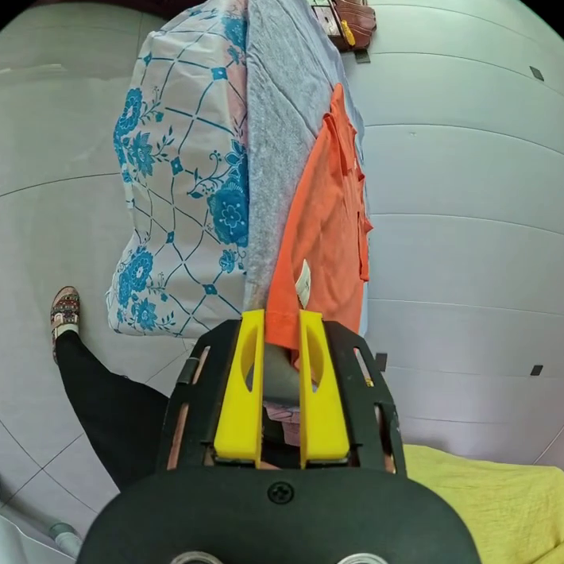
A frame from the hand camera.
Input: How long would a straight line from pixel x=388, y=301 to pixel x=170, y=176 be? Measure in cm. Round it. Answer in JSON.
Output: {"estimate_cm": 161}
Input: distance from camera to pixel x=256, y=155? Measure in cm. Round it. Answer in JSON.
Output: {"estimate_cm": 18}
Input: Range to pixel x=137, y=235? Measure in cm. Round it. Answer in JSON.
Output: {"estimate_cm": 31}
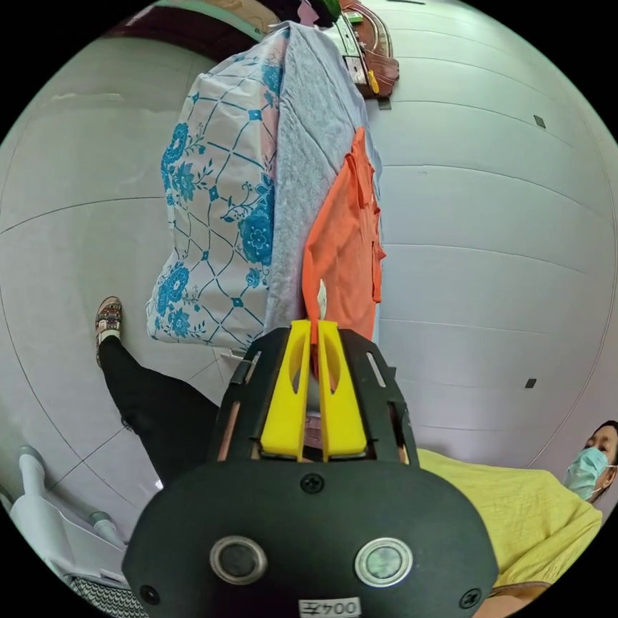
Input: How long would a straight line from pixel x=382, y=150 to pixel x=482, y=296 be? Measure in cm. Round it. Answer in JSON.
Output: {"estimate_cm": 130}
Input: distance from camera to pixel x=482, y=296? Measure in cm. Round it. Answer in JSON.
Output: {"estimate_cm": 116}
Input: Range to pixel x=208, y=252? Measure in cm. Round it. Answer in JSON.
Output: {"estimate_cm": 26}
